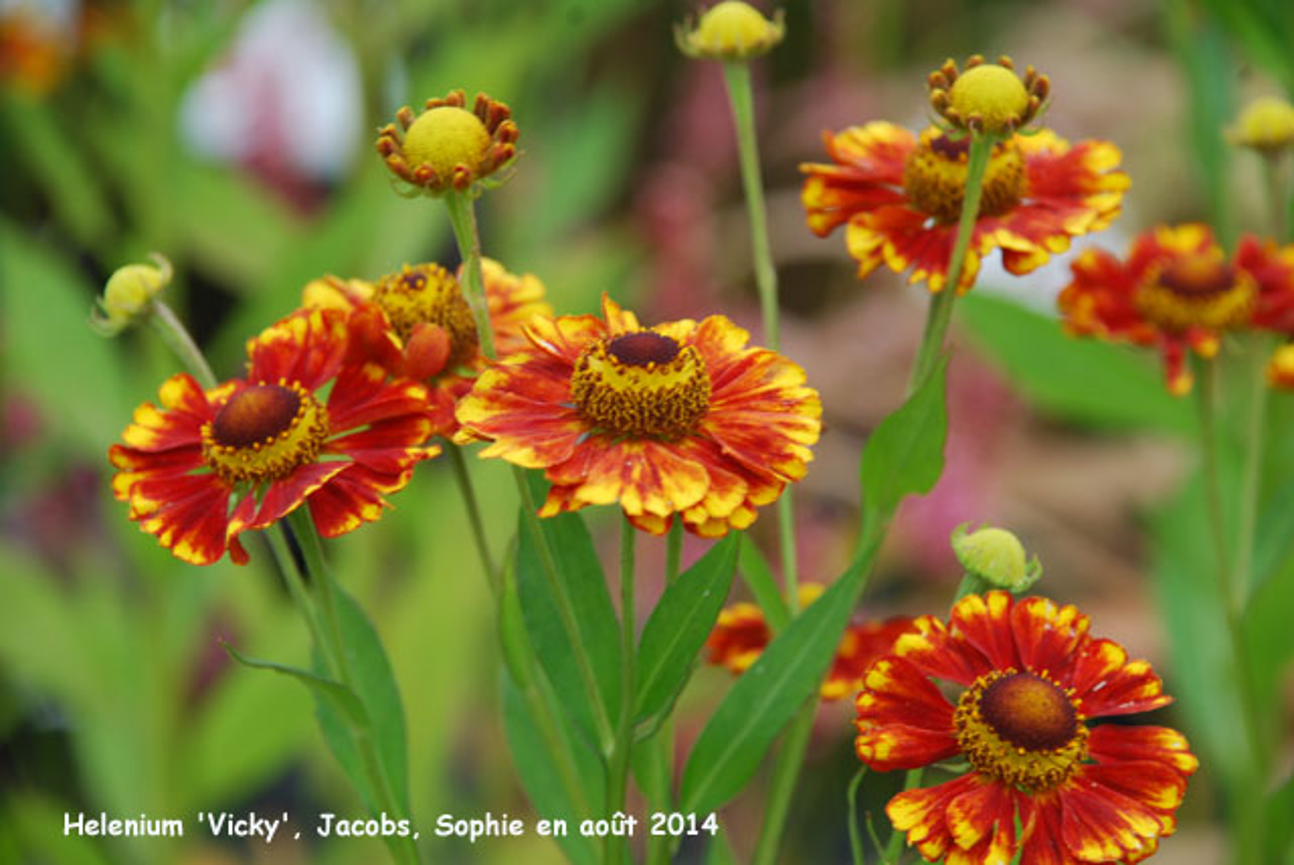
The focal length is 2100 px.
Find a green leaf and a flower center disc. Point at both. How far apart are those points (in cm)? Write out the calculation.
Green leaf: at (585, 613), depth ~ 31.1 cm
Flower center disc: at (641, 387), depth ~ 29.4 cm
Offset across the image ~ 3.4 cm
Depth offset = 31.1 - 29.4 = 1.7 cm
Distance = sqrt(offset across the image**2 + depth offset**2) = sqrt(3.4**2 + 1.7**2) = 3.8 cm
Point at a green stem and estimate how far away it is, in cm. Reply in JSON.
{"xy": [761, 275], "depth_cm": 34.0}
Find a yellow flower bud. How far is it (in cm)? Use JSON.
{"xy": [449, 144], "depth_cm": 28.9}
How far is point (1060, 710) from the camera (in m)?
0.289
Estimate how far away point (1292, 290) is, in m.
0.408
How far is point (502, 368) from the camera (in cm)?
29.6
